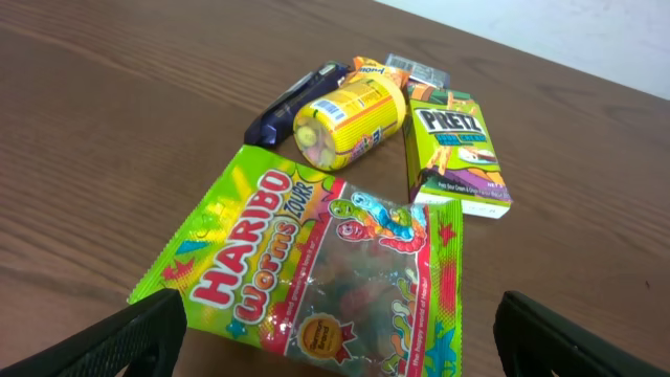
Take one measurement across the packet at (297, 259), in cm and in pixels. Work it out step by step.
True span ~ 18.4 cm
Endpoints: (180, 228), (459, 304)
Apparent span = sqrt((459 - 180)**2 + (304 - 228)**2) = 289 px
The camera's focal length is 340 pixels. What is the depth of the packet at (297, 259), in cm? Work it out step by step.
Distance = focal length * true span / apparent span = 340 * 18.4 / 289 = 21.6 cm
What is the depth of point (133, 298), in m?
0.19
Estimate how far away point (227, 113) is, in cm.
31.0
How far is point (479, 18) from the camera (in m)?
0.53
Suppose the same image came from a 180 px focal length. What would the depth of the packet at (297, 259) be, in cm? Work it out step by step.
Distance = focal length * true span / apparent span = 180 * 18.4 / 289 = 11.5 cm
